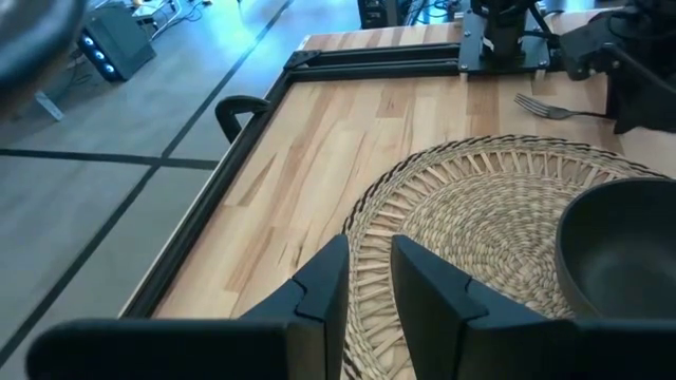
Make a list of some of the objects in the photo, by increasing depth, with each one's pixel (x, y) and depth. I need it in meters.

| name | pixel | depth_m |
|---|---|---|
| black bowl | [616, 247] | 0.287 |
| round woven placemat | [491, 208] | 0.372 |
| metal fork | [538, 108] | 0.462 |
| black computer tower | [111, 38] | 2.875 |

